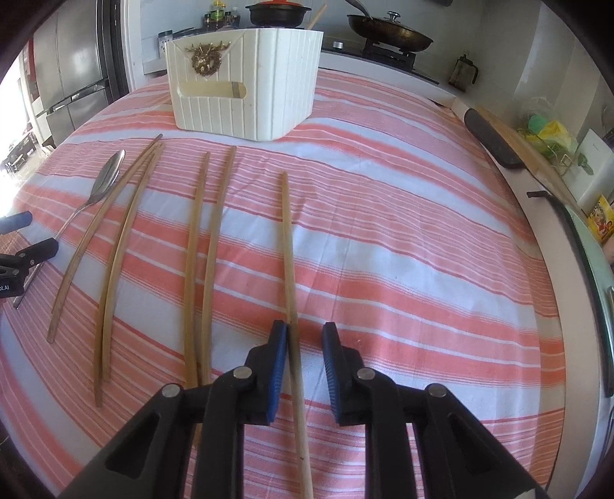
farther of the spot at pixel 114,176 and the spot at pixel 475,209 - the spot at pixel 475,209
depth order the spot at pixel 456,285 vs the spot at pixel 210,352 - farther - the spot at pixel 456,285
Euclidean distance the spot at pixel 456,285 to the spot at pixel 475,209 - 12.5 centimeters
further back: the spot at pixel 345,462 or the spot at pixel 468,164 - the spot at pixel 468,164
lens-to-spot at pixel 217,198 distance - 17.2 centimeters
